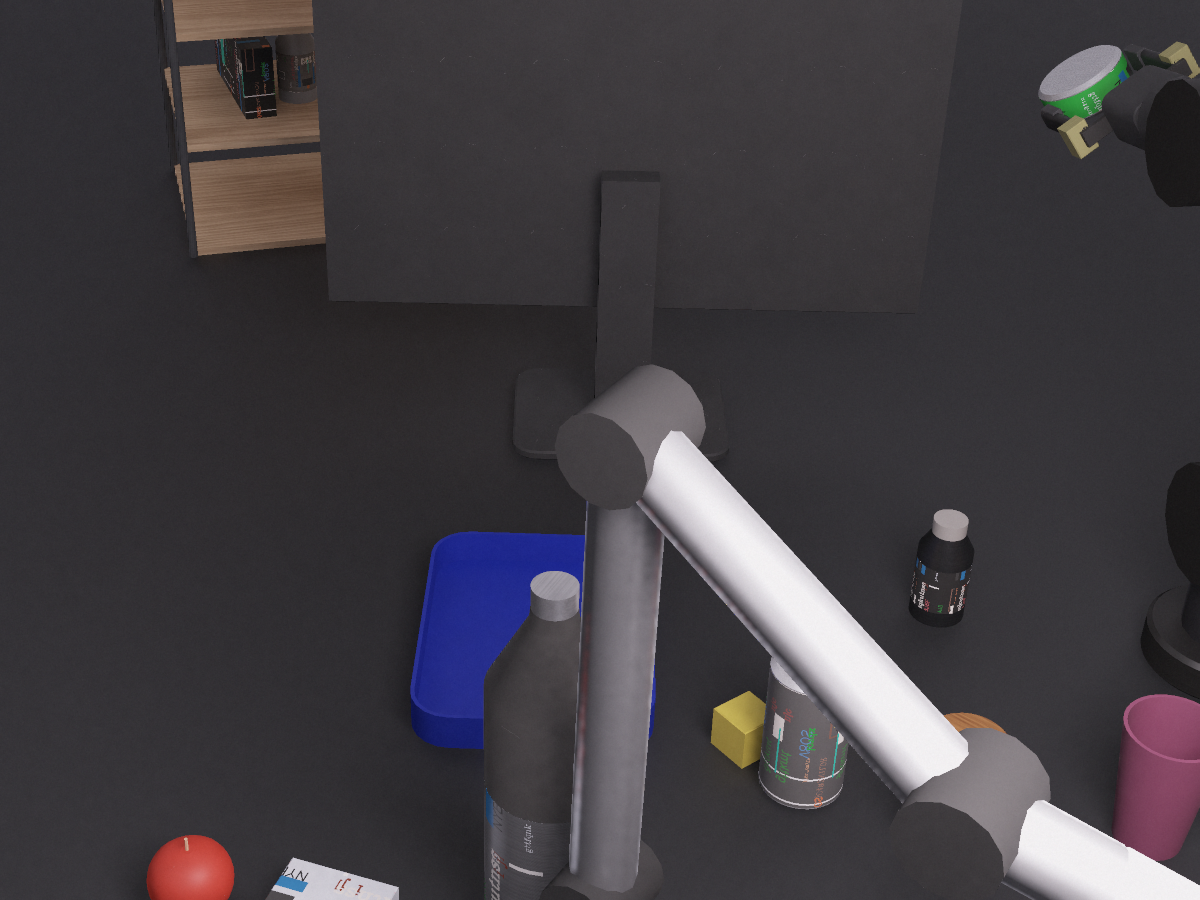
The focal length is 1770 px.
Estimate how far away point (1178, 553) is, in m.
1.477
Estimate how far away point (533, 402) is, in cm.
184.4
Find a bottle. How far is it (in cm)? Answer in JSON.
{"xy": [531, 744], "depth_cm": 109.0}
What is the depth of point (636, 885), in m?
1.091
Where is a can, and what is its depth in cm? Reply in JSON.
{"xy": [1085, 81], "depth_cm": 164.7}
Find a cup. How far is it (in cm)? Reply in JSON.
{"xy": [1156, 779], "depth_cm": 127.8}
